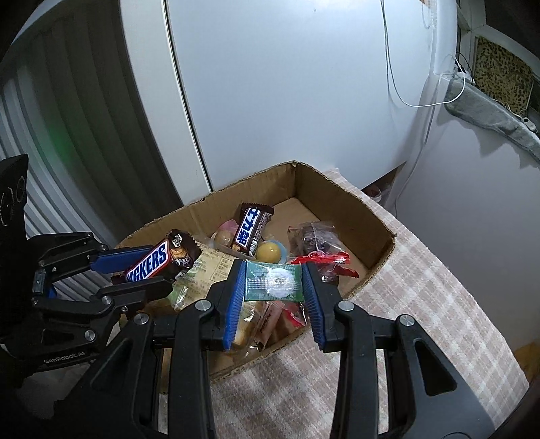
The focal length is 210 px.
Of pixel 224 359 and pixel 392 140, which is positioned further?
pixel 392 140

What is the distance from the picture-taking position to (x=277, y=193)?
0.906 feet

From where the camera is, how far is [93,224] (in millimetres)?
291

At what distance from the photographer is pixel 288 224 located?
0.262 m

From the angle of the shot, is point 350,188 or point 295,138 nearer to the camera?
point 295,138

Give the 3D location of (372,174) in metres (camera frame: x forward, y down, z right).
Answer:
(0.483, -0.101, 0.260)

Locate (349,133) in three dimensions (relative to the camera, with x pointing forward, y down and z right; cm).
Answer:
(33.4, -14.3, 13.9)

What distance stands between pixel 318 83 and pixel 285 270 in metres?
0.244

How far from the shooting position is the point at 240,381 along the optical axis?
0.472ft

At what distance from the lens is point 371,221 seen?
19.1 cm

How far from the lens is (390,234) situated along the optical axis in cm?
17.1

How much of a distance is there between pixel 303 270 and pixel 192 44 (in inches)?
8.13

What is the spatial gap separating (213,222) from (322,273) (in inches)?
5.62

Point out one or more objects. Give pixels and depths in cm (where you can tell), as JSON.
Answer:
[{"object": "white cabinet", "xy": [270, 101], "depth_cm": 21.9}, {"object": "red-trimmed clear bag", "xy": [317, 243]}, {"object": "yellow ball", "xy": [270, 252], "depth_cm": 21.7}, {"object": "box", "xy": [341, 199], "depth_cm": 22.1}, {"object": "checked cloth", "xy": [422, 304], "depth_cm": 17.3}, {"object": "small green sachet", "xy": [274, 282], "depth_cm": 11.3}]

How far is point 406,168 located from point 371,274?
2.029 feet

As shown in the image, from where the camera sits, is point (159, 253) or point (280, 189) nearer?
point (159, 253)

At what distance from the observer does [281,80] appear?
0.680 feet

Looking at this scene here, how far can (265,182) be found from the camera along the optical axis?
25.6 centimetres
